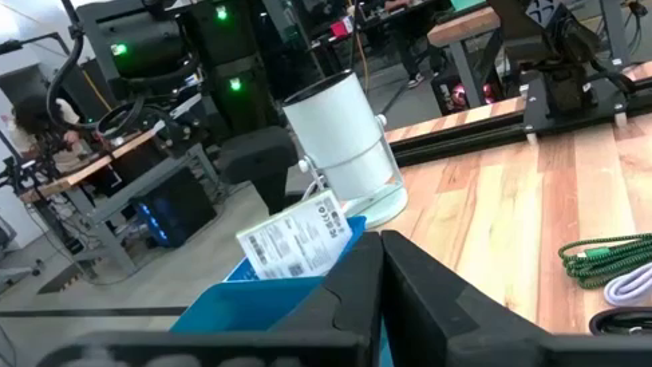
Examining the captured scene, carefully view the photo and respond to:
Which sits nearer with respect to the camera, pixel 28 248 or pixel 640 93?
pixel 640 93

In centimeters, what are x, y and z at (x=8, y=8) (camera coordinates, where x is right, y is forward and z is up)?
(-282.1, 391.7, 155.7)

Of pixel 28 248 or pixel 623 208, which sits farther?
pixel 28 248

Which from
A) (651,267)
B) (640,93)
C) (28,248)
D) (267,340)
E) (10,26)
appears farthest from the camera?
(28,248)

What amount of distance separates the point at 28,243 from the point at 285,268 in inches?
197.60

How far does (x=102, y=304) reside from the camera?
2968 mm

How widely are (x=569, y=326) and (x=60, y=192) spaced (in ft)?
10.926

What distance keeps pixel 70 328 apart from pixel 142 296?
1.731 feet

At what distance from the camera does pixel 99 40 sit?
1.114ft

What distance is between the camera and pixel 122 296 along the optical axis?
2.933 meters

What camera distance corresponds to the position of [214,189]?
384.4cm

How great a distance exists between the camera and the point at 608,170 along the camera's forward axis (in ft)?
1.493

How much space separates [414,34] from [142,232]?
2796mm

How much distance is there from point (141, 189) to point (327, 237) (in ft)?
9.951

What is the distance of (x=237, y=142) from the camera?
0.385 m

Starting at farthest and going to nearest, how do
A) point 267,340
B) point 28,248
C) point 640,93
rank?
point 28,248 → point 640,93 → point 267,340

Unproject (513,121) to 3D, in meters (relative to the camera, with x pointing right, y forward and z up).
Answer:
(0.284, 0.643, 0.094)

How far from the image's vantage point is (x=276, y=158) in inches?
14.84

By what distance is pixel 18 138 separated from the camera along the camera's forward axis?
11.150ft

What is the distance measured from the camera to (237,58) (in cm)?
38.4

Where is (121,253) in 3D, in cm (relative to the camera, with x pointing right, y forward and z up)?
(-148.4, 320.7, -50.9)

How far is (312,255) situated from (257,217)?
8.766ft

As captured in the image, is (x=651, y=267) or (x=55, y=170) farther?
(x=55, y=170)
